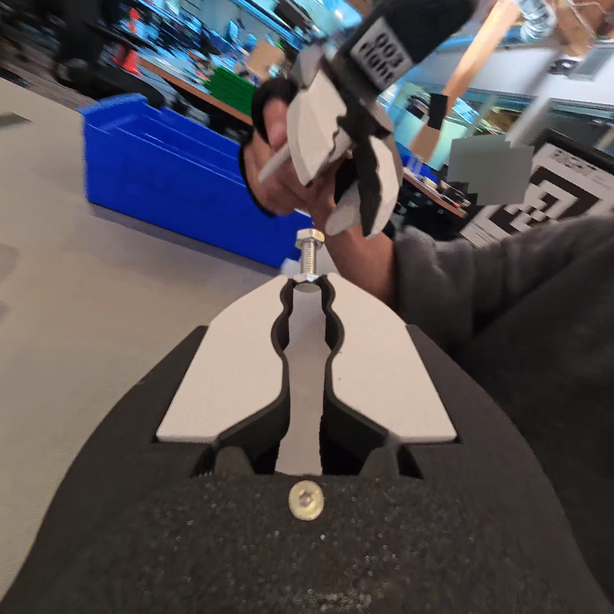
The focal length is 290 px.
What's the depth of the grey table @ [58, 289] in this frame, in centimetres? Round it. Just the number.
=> 25
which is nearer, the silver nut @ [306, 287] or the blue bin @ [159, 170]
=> silver nut
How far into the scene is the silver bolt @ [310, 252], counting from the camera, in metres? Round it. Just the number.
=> 0.14
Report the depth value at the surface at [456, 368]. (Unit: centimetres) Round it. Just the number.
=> 8
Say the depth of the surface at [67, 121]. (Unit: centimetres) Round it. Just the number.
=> 49
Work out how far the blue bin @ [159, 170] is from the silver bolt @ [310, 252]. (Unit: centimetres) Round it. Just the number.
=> 29
